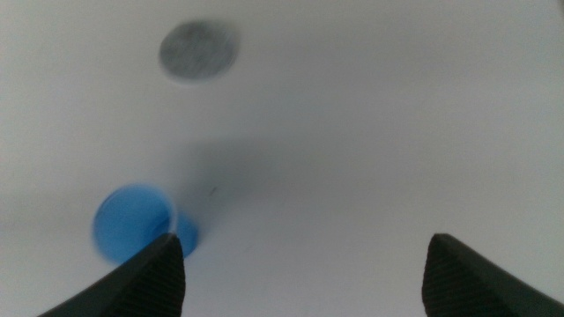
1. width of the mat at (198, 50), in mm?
Close to 96 mm.
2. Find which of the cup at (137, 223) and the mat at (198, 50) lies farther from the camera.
Farther: the mat
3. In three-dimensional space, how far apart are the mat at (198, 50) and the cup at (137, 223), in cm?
Estimated: 21.4 cm.
